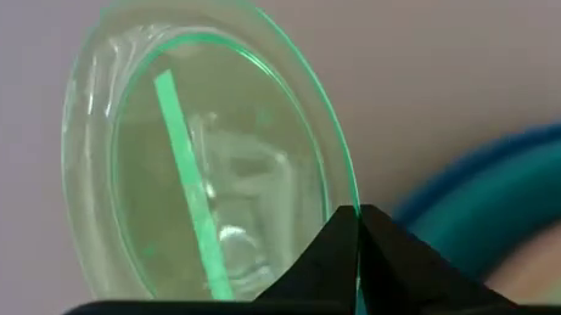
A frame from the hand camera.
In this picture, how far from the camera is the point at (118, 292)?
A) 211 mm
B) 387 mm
A) 211 mm
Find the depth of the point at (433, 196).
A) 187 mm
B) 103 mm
A) 187 mm
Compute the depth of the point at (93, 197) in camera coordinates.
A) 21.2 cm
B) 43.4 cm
A) 21.2 cm
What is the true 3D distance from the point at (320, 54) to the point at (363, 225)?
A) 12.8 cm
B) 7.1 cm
A) 12.8 cm
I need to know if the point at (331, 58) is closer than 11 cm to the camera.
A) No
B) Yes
A) No
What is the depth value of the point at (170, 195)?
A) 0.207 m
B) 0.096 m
A) 0.207 m
